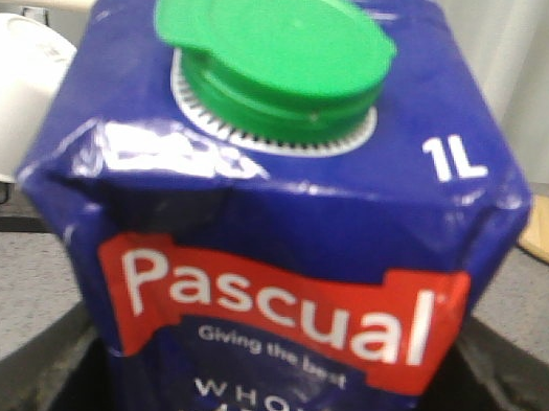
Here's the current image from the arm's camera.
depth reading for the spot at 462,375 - 8.1 centimeters
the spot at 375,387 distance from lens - 7.7 centimeters
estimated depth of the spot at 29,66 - 33.0 centimeters
